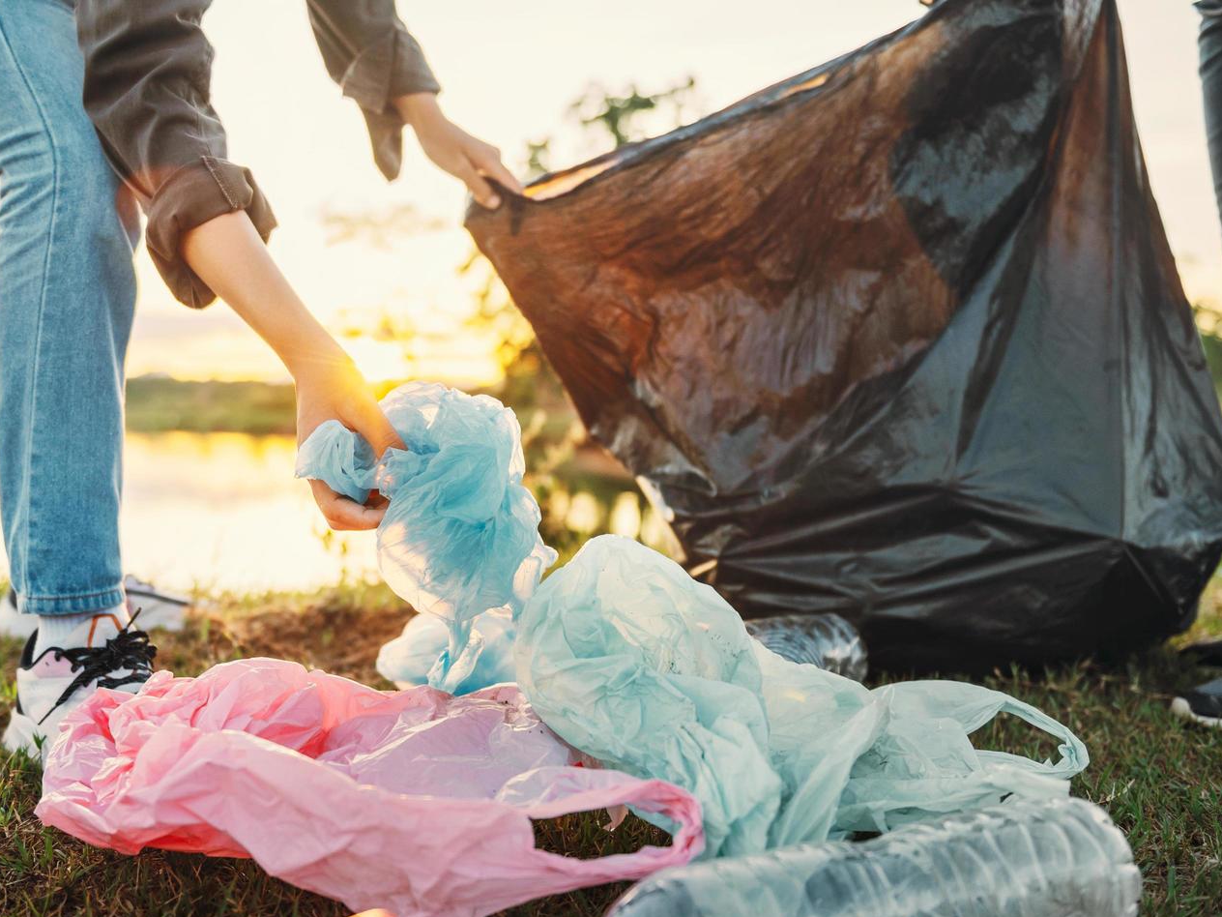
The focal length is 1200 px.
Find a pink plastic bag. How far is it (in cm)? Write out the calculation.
Pixel: (349, 790)
Endpoints: (52, 750), (696, 836)
Size in the image = √((696 − 52)² + (836 − 750)²) = 650 px
True size ≈ 42.8 cm
Distance = focal length × true size ÷ size in the image = 1200 × 42.8 ÷ 650 = 79.0 cm
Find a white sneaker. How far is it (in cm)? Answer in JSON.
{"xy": [136, 602], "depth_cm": 153.9}
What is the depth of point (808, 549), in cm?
132.4
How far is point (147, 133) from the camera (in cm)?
94.7
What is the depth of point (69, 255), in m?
1.023
